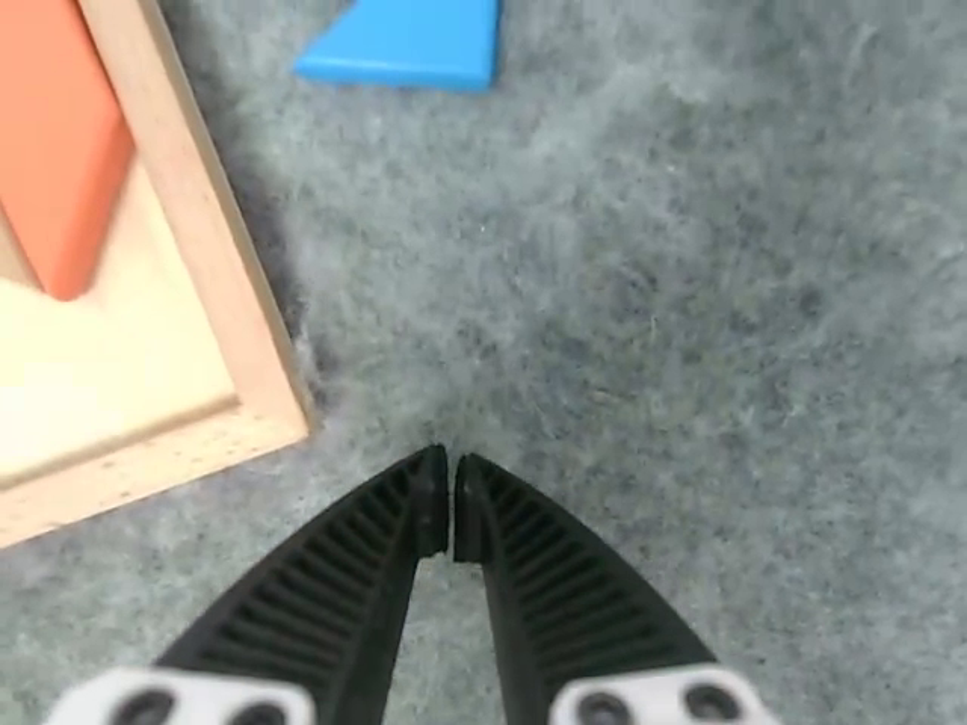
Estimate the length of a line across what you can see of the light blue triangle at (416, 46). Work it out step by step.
Real size: about 3.2 cm
Edge pixels: (307, 46), (496, 46)
Apparent size = 496 - 307 = 189 px
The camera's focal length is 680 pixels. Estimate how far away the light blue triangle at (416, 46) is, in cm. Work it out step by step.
Distance from the camera = focal length * real size / apparent size = 680 * 3.2 / 189 = 11.5 cm
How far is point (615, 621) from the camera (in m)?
0.09
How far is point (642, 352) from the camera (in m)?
0.13
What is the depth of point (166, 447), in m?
0.12
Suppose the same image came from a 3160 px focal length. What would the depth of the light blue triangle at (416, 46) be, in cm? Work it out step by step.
Distance from the camera = focal length * real size / apparent size = 3160 * 3.2 / 189 = 53.5 cm
